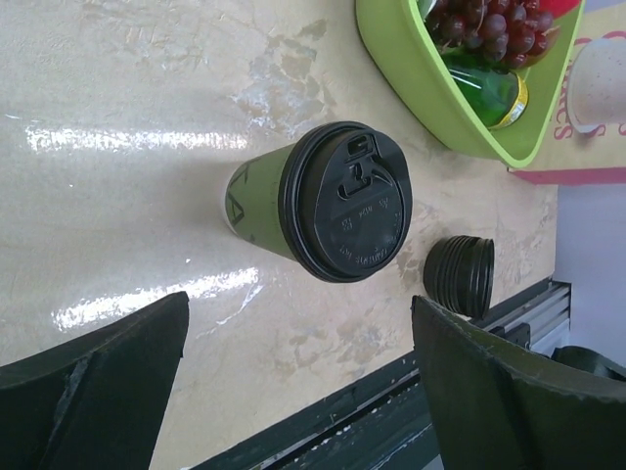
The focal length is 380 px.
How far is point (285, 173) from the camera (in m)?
0.190
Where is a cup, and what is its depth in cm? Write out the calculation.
Location: (325, 201)
Opposite edges: (292, 258), (361, 125)
Size in pixels = sqrt((361 - 292)^2 + (258 - 125)^2) = 150 px
Real size ≈ 8.0 cm
Distance from the camera = focal length * real size / size in pixels = 380 * 8.0 / 150 = 20.3 cm
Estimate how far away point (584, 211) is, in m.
0.696
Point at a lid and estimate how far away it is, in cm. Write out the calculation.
Location: (355, 201)
Opposite edges: (342, 130), (365, 277)
Size in pixels = sqrt((365 - 342)^2 + (277 - 130)^2) = 149 px
Real size ≈ 8.0 cm
Distance from the camera = focal length * real size / size in pixels = 380 * 8.0 / 149 = 20.4 cm
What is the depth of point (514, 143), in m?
0.436
